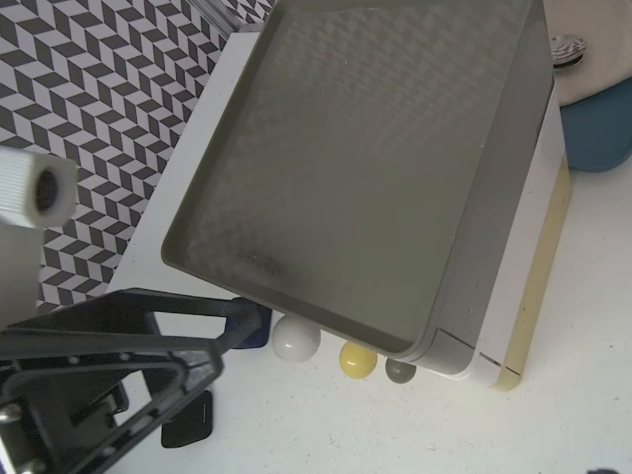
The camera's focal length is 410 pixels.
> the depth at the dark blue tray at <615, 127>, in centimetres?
33.6
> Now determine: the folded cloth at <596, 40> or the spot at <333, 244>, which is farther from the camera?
folded cloth at <596, 40>
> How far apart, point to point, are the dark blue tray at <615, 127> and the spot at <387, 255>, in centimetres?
30.8
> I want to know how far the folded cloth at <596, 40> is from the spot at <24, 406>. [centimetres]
49.0
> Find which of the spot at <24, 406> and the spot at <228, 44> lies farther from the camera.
spot at <228, 44>
